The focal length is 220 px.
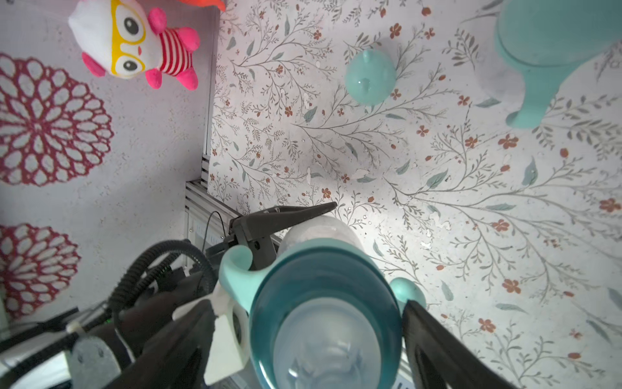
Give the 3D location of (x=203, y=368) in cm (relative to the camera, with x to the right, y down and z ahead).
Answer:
(-4.5, 7.1, 9.3)

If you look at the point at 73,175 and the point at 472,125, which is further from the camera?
the point at 73,175

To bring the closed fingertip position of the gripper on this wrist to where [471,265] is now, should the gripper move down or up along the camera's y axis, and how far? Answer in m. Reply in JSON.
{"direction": "down", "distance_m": 0.045}

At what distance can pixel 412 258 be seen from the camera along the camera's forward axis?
336mm

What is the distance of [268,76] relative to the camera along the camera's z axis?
432 mm

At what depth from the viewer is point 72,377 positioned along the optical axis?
0.539 ft

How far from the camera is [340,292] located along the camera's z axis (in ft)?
0.273

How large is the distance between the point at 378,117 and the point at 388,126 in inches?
0.81

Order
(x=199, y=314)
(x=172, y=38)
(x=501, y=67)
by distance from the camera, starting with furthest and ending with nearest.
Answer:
(x=172, y=38) > (x=501, y=67) > (x=199, y=314)

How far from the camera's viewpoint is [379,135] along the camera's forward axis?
1.103 feet

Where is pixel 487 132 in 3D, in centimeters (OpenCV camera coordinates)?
(22.0, -6.6, 26.7)

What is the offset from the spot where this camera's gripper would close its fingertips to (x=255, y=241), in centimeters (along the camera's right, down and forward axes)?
(-4.7, -0.9, 9.6)

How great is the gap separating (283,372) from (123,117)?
1.988 ft

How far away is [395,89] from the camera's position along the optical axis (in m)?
0.316

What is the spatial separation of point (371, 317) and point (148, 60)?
51.6cm

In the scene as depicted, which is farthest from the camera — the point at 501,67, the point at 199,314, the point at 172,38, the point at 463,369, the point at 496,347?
the point at 172,38

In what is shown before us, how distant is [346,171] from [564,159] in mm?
253

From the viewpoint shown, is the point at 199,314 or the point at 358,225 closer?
the point at 199,314

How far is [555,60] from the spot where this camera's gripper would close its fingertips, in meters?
0.207

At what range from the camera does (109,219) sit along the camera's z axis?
523 millimetres

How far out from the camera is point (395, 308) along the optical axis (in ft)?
0.297

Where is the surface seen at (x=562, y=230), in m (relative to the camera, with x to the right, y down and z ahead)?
(0.287, 0.043, 0.245)

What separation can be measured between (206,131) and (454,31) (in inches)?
22.58

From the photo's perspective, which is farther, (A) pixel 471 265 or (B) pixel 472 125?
(A) pixel 471 265

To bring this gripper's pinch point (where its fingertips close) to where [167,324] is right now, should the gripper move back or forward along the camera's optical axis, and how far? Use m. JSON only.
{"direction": "forward", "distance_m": 0.090}

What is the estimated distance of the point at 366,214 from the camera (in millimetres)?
365

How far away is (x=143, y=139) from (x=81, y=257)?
0.948 feet
